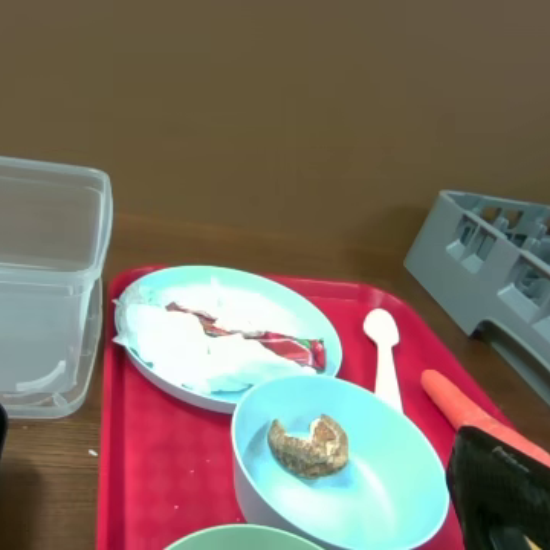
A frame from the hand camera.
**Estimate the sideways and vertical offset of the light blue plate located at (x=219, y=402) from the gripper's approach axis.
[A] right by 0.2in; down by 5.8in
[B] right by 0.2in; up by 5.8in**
[A]

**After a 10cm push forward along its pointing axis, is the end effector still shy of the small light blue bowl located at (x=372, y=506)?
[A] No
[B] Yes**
[B]

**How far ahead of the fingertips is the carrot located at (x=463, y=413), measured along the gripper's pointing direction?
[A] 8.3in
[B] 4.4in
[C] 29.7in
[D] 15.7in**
[A]

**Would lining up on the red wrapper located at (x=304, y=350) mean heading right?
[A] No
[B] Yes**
[B]

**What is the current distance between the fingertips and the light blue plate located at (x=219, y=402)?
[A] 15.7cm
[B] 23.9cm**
[B]

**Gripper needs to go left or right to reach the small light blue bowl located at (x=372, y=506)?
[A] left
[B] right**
[B]

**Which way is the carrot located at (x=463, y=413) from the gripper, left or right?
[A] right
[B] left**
[A]

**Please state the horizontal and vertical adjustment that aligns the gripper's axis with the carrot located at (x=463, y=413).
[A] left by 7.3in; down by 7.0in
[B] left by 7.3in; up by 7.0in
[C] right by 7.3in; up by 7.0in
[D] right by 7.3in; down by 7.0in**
[D]

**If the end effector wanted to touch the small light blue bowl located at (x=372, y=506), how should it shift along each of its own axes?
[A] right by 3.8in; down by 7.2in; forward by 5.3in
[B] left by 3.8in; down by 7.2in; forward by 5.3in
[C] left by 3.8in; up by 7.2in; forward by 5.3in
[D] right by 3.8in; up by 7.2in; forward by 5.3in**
[A]

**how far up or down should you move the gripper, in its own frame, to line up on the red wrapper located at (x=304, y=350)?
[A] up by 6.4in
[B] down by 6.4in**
[B]

